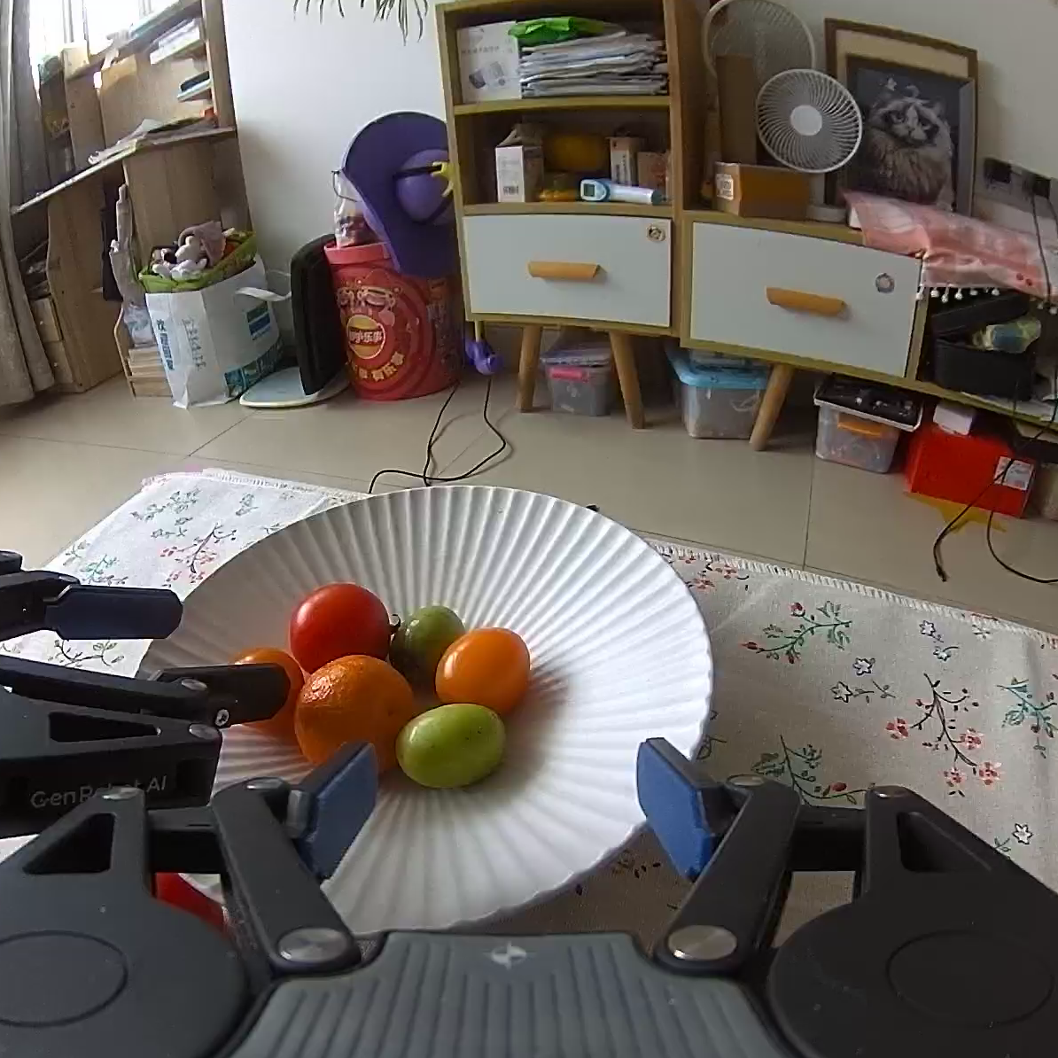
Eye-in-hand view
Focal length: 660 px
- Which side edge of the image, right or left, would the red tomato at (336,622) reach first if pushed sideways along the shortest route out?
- left
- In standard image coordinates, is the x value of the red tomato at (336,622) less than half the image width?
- yes
